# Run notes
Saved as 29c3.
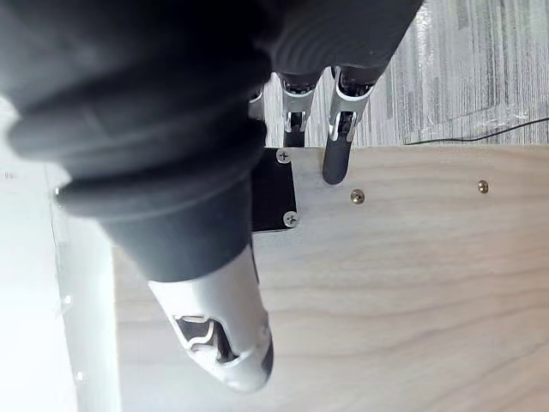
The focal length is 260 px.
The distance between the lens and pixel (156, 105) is 0.04 metres.
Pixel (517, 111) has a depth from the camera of 0.65 metres.
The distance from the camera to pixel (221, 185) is 0.05 metres.
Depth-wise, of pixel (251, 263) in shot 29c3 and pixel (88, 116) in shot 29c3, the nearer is pixel (88, 116) in shot 29c3.
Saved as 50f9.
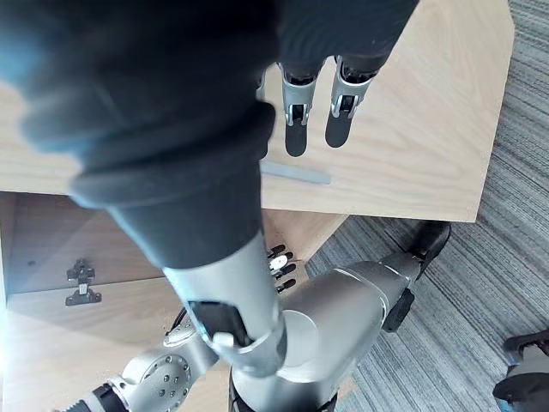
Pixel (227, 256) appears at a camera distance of 0.10 metres.
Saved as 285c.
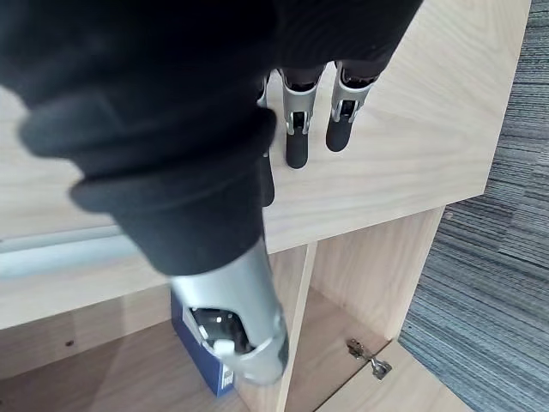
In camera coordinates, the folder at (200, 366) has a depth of 0.50 metres.
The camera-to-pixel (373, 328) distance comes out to 0.69 metres.
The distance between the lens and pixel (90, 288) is 0.14 metres.
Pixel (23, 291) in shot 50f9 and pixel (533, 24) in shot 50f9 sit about 1.23 metres from each other.
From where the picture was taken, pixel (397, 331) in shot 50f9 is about 0.75 metres away.
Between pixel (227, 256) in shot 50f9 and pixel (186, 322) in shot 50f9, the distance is 0.33 metres.
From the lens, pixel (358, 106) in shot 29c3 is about 0.13 metres away.
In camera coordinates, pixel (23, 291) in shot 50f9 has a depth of 0.48 metres.
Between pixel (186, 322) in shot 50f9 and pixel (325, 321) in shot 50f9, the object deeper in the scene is pixel (186, 322) in shot 50f9.
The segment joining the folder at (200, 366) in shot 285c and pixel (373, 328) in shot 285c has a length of 0.45 metres.
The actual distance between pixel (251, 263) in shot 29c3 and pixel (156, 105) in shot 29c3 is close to 0.04 metres.
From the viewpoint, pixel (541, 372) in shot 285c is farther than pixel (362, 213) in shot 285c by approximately 0.23 metres.
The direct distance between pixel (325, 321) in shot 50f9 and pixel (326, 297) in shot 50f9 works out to 0.04 metres.
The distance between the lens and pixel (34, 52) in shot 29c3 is 0.04 metres.
